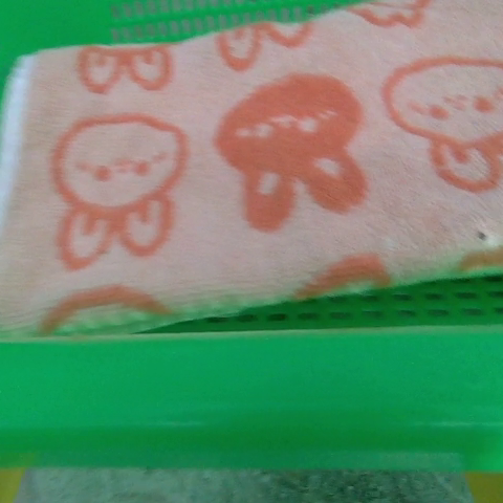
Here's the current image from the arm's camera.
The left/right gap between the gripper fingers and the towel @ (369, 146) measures 38 mm to the right.
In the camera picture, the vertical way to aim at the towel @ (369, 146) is up.
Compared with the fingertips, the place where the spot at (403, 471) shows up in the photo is lower.
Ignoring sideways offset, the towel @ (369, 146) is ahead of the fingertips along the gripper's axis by 55 mm.
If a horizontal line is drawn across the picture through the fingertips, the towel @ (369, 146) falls above it.
